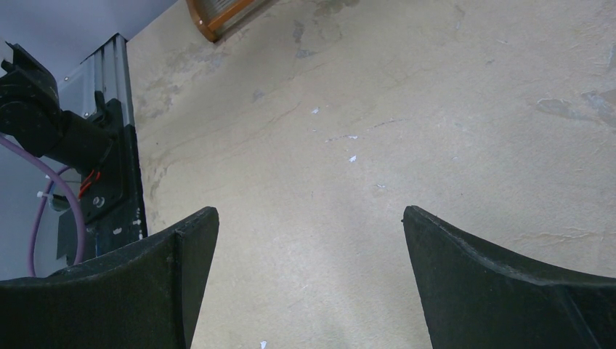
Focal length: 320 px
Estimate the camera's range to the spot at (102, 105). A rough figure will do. 0.45 meters
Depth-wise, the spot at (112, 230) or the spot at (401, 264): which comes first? the spot at (401, 264)
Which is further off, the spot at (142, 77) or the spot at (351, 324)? the spot at (142, 77)
